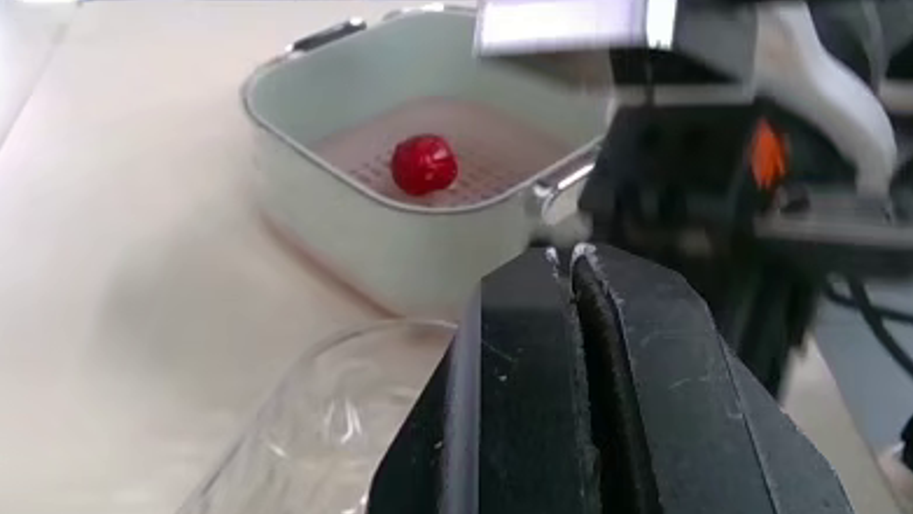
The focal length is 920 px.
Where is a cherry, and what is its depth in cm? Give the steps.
Position in the image: (426, 167)
Endpoints: (392, 175), (454, 154)
Span in pixels = sqrt((454 - 392)^2 + (175 - 154)^2) = 65 px
Actual span ≈ 3.1 cm
Depth = focal length * actual span / span in pixels = 920 * 3.1 / 65 = 43.9 cm
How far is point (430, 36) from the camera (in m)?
0.499
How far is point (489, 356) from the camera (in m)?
0.070
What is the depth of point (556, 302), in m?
0.076
